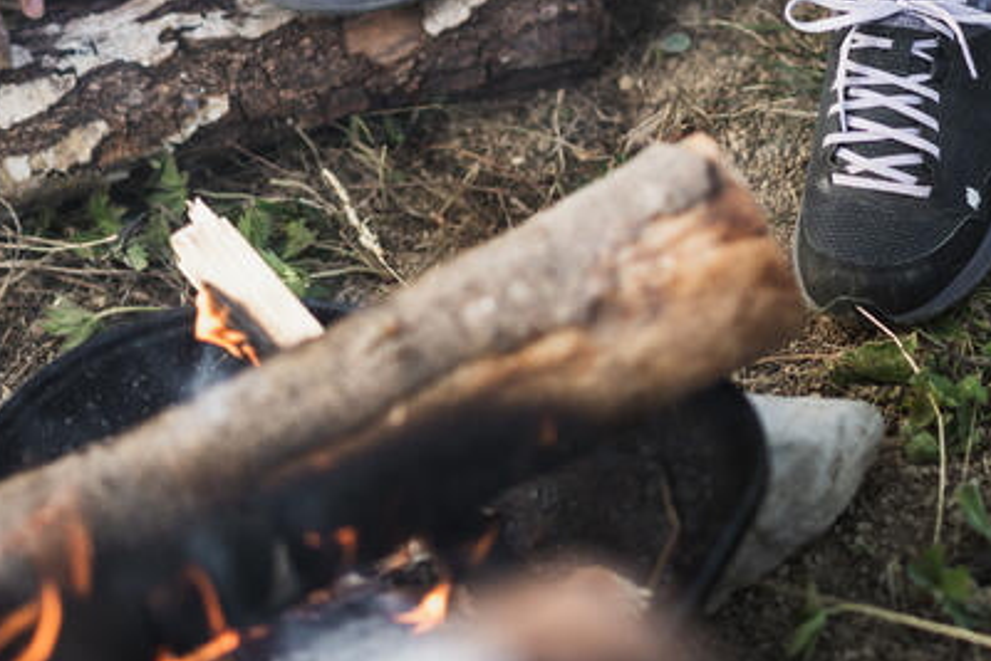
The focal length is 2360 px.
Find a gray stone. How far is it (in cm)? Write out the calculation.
Position in the image: (801, 479)
Endpoints: (709, 610), (846, 402)
Size in pixels = √((846 − 709)² + (610 − 402)²) = 249 px
Physical size ≈ 11.8 cm
Depth = focal length × physical size ÷ size in pixels = 2360 × 11.8 ÷ 249 = 111.8 cm
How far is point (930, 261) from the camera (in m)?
1.23
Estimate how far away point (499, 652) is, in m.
1.02
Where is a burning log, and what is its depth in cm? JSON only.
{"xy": [293, 474], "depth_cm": 101.3}
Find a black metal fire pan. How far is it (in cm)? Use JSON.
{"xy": [172, 377], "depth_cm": 113.8}
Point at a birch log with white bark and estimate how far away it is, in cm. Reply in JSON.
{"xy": [201, 87], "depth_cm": 135.7}
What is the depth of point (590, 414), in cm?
102.8
